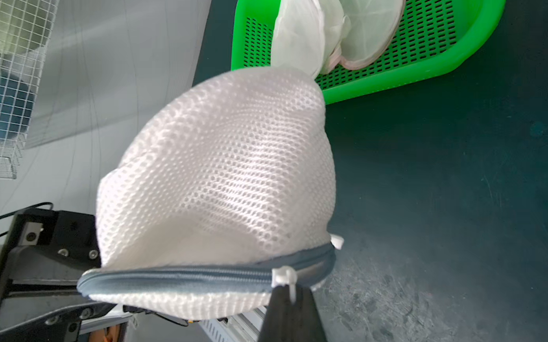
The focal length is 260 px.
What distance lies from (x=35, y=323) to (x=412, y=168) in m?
0.374

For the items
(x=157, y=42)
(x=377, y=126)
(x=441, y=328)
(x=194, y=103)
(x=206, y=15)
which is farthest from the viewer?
(x=206, y=15)

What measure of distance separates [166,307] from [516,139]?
0.346 meters

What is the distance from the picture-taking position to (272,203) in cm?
13.3

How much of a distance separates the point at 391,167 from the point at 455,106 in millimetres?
102

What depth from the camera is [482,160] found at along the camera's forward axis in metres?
0.283

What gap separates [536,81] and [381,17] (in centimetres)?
19.6

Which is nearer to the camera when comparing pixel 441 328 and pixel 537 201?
pixel 537 201

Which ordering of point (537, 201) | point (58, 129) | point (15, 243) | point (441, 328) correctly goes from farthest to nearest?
point (58, 129) > point (441, 328) > point (537, 201) > point (15, 243)

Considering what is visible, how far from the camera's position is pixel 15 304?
18.1cm

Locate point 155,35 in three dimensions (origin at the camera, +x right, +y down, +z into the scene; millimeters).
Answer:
(-311, -337, 696)

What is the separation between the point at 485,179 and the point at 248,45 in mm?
416

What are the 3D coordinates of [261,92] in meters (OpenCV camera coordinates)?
(-0.006, -0.040, 0.141)

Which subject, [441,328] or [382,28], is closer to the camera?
[441,328]

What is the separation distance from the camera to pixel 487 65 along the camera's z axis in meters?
0.288

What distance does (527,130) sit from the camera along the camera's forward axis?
0.260m

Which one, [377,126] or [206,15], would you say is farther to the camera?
[206,15]

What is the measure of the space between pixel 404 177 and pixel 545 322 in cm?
17.7

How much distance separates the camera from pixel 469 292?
28.1cm

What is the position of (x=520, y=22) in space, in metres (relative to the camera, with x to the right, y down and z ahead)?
(0.275, -0.154, 0.270)

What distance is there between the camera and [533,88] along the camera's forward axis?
259 mm

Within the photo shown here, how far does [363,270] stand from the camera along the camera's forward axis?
36.2 centimetres

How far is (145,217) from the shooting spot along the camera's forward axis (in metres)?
0.130
